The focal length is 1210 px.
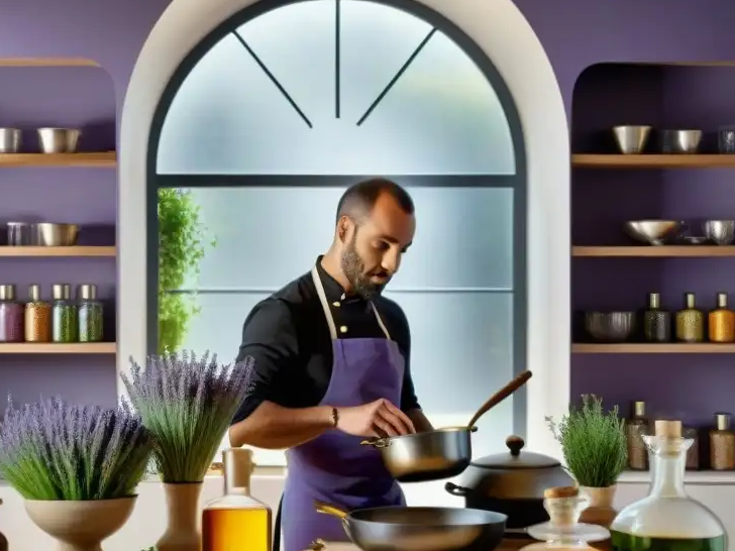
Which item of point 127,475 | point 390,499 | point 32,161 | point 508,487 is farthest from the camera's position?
point 32,161

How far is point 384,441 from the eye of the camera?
2.58 m

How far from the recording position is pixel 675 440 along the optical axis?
89.3 inches

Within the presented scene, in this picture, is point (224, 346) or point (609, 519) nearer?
point (609, 519)

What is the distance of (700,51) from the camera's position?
4.86m

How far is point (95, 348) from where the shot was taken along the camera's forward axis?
4762 millimetres

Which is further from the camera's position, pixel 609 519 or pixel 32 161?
pixel 32 161

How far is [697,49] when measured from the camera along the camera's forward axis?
486 centimetres

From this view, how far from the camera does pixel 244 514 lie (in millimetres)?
2237

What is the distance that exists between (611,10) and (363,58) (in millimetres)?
1087

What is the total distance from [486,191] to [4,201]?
2.09 metres

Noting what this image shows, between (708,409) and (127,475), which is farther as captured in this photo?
(708,409)

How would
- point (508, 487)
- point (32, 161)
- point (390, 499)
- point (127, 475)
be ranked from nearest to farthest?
1. point (127, 475)
2. point (508, 487)
3. point (390, 499)
4. point (32, 161)

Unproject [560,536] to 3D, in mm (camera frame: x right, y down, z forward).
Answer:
(343, 463, 2135)

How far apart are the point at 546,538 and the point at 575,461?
3.32 feet

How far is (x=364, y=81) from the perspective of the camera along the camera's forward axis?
530cm

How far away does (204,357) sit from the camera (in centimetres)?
235

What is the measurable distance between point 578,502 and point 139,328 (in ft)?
9.57

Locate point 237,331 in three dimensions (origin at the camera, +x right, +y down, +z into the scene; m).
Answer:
(-0.57, 0.25, 5.29)

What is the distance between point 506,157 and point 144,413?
3362 millimetres

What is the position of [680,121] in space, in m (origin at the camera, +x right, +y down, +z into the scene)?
(1.34, -0.66, 5.20)

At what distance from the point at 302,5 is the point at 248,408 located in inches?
105

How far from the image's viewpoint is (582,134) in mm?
5199
